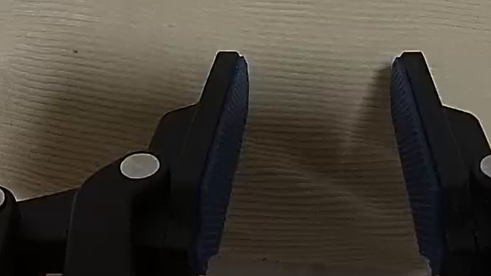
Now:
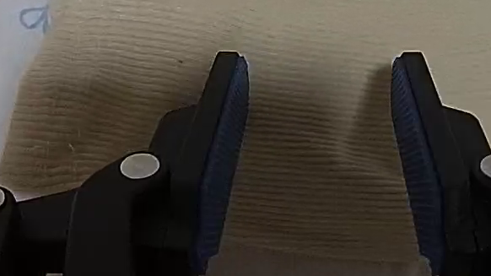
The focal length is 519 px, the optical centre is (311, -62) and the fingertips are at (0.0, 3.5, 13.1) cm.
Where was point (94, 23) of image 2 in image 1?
[3, 20]
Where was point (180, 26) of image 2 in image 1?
[85, 20]
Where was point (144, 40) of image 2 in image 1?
[49, 34]
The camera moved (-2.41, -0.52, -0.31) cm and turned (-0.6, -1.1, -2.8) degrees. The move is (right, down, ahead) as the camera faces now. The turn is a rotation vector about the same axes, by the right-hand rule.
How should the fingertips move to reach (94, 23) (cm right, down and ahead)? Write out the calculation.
Match in image 1: (3, 20)
Lens distortion: too large to triangulate
Estimated depth ≈ 12.3 cm
Right of the camera ≈ -5.6 cm
Down from the camera ≈ 2.2 cm
From the fingertips = (right, down, depth) - fingertips = (-5.6, 2.2, 12.3) - (0.0, 3.5, 13.1) = (-5.6, -1.3, -0.8) cm
If I closed now, would that point be between the fingertips? no
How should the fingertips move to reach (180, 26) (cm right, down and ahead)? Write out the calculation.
Match in image 1: (85, 20)
Lens distortion: too large to triangulate
Estimated depth ≈ 12.7 cm
Right of the camera = (x - centre x) · depth / focal length = (180 - 311) · 12.7 / 519 = -3.2 cm
Down from the camera = (y - centre y) · depth / focal length = (26 - (-62)) · 12.7 / 519 = 2.2 cm
From the fingertips = (right, down, depth) - fingertips = (-3.2, 2.2, 12.7) - (0.0, 3.5, 13.1) = (-3.2, -1.3, -0.4) cm
If I closed now, would that point be between the fingertips? maybe
